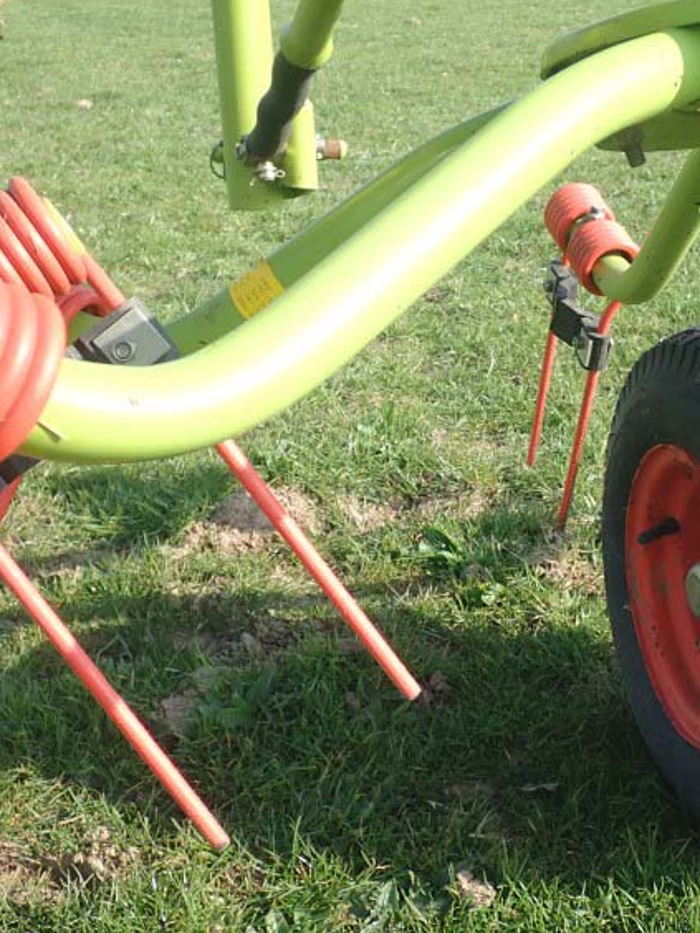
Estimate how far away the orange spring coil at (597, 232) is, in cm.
147.0
